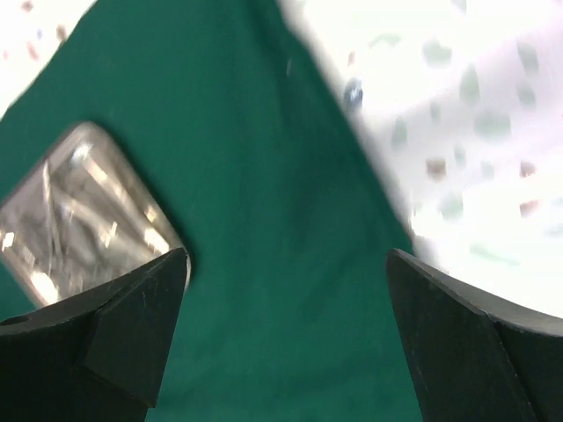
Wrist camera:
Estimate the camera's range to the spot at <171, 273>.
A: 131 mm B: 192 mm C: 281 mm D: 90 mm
A
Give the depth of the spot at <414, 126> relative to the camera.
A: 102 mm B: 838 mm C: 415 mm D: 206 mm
D
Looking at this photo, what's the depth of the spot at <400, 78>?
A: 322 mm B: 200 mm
B
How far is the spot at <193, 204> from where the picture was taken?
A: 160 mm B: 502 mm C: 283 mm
C
